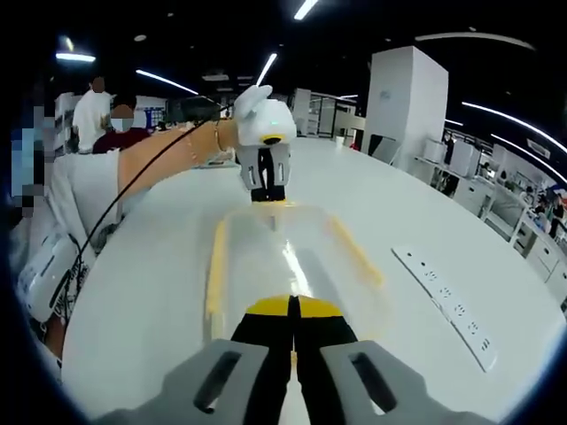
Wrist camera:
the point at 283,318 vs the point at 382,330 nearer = the point at 283,318
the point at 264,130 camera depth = 199 millimetres
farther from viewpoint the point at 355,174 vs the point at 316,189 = the point at 355,174
